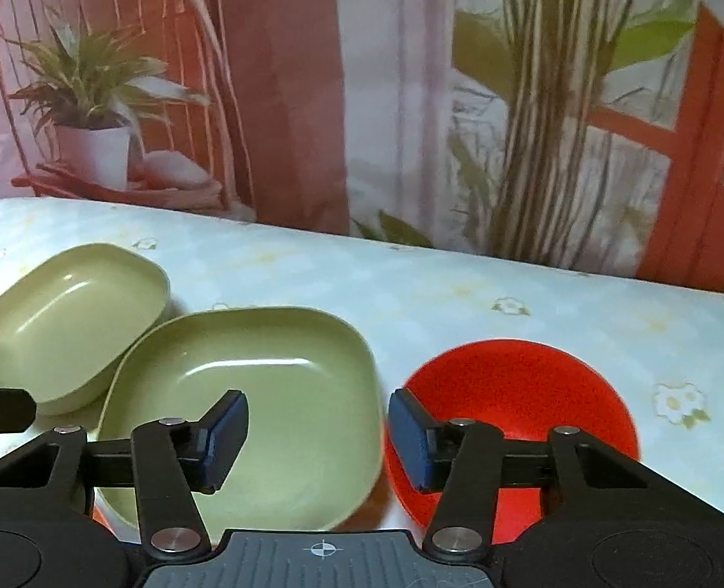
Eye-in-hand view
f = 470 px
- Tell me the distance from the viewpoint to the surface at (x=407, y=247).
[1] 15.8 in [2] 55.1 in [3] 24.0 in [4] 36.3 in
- [1] 15.8 in
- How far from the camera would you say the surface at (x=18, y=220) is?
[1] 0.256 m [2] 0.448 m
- [2] 0.448 m
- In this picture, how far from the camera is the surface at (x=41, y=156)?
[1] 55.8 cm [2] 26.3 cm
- [1] 55.8 cm
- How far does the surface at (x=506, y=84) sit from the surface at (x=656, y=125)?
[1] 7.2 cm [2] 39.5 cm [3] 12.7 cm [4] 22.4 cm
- [3] 12.7 cm
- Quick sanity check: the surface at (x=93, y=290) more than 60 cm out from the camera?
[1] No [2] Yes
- [1] No
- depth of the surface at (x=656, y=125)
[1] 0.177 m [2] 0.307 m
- [2] 0.307 m
